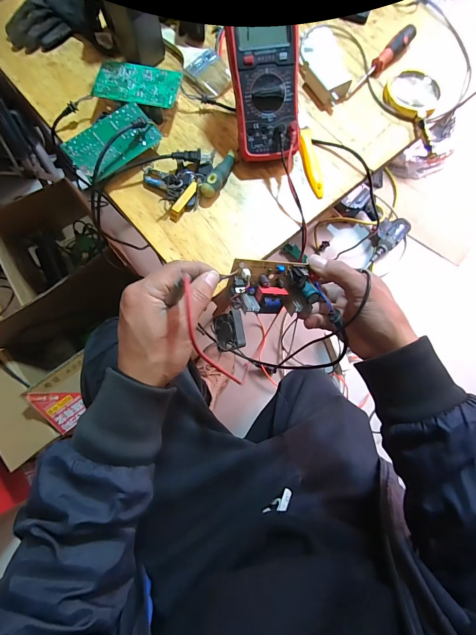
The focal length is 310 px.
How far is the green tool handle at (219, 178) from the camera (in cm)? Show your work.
Endpoints: (233, 153), (202, 196)
Real size: about 7.7 cm
Size in the image = sqrt((233 - 202)^2 + (196 - 153)^2) = 53 px
Distance from the camera = focal length * real size / size in the image = 310 * 7.7 / 53 = 45.0 cm
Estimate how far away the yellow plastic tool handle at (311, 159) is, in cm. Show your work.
Endpoints: (302, 129), (320, 199)
Real size: about 10.9 cm
Size in the image = sqrt((320 - 302)^2 + (199 - 129)^2) = 72 px
Distance from the camera = focal length * real size / size in the image = 310 * 10.9 / 72 = 46.9 cm
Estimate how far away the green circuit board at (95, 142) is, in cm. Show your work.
Endpoints: (73, 166), (149, 119)
Real size: about 12.6 cm
Size in the image = sqrt((149 - 73)^2 + (166 - 119)^2) = 89 px
Distance from the camera = focal length * real size / size in the image = 310 * 12.6 / 89 = 43.9 cm
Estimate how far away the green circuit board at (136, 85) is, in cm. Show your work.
Endpoints: (95, 78), (178, 91)
Real size: about 12.7 cm
Size in the image = sqrt((178 - 95)^2 + (91 - 78)^2) = 84 px
Distance from the camera = focal length * real size / size in the image = 310 * 12.7 / 84 = 46.9 cm
